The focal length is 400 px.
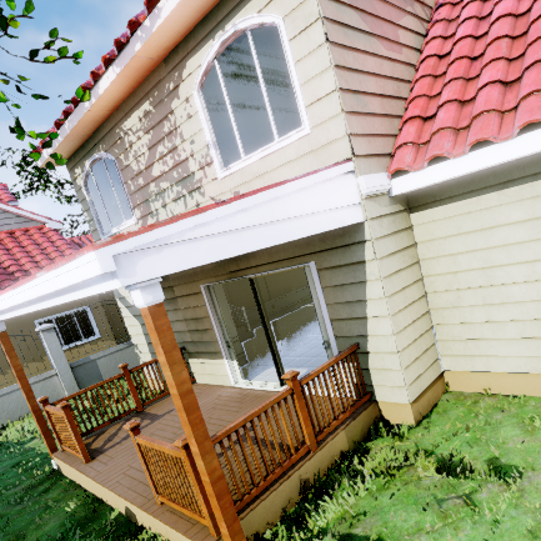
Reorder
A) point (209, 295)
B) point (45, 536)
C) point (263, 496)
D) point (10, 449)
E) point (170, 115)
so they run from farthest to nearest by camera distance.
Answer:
point (10, 449) > point (209, 295) > point (170, 115) > point (45, 536) > point (263, 496)

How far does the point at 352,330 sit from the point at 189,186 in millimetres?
3873

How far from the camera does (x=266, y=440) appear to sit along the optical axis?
164 inches

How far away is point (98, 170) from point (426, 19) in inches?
283

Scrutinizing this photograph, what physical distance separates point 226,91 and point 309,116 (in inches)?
63.7

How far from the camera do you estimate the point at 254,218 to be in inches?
148

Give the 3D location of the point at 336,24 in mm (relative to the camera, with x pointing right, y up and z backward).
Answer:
(808, 2808, -4999)

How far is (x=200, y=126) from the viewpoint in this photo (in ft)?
22.1

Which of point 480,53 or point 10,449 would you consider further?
point 10,449

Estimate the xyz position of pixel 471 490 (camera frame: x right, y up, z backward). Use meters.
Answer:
(2.02, -2.21, -3.58)

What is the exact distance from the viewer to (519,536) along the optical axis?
9.50 feet

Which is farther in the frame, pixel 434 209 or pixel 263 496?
pixel 434 209

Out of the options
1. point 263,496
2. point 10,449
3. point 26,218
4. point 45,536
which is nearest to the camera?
point 263,496

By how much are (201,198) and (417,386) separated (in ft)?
15.3

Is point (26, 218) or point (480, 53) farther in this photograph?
point (26, 218)

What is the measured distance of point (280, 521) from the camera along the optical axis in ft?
13.2

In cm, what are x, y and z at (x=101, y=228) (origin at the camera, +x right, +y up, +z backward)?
(-399, 93, -1035)

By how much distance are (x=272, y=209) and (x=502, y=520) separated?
11.6 feet

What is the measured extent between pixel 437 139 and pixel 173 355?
391 centimetres

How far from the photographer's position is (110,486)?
5.28 m

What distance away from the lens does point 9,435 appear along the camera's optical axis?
10.0 meters

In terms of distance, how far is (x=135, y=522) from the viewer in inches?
180

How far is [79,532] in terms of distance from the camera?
498 cm
